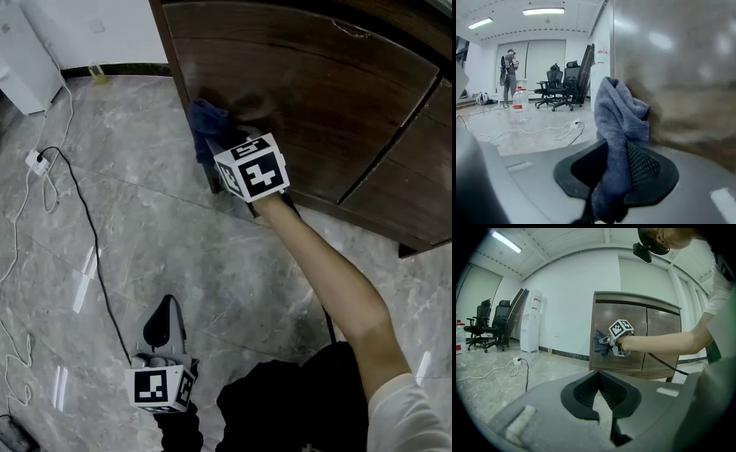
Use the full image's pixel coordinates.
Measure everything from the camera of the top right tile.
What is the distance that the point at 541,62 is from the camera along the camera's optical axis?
2.95 meters

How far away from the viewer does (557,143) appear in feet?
2.60

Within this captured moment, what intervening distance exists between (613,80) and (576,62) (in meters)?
2.20

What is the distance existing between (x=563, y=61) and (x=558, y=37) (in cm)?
97.1

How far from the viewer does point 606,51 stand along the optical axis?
1.24 metres

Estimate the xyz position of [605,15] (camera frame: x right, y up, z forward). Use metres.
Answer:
(0.062, 2.190, 1.377)

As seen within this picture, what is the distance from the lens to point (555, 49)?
2.90 meters

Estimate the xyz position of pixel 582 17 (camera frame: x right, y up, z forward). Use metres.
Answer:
(-0.628, 2.841, 1.914)

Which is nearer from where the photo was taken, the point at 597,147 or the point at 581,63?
the point at 597,147

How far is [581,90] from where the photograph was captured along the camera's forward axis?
7.622 ft

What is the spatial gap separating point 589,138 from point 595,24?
327.9 centimetres

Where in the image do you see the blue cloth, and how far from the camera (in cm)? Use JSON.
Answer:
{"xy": [618, 118], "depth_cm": 10.7}

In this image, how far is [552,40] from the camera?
276.6 cm

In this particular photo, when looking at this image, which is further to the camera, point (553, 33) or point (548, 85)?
point (553, 33)

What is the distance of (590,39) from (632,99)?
13.015 feet

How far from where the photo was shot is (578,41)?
286.6 centimetres

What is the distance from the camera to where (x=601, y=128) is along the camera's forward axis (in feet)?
0.37

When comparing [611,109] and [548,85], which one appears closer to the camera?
[611,109]
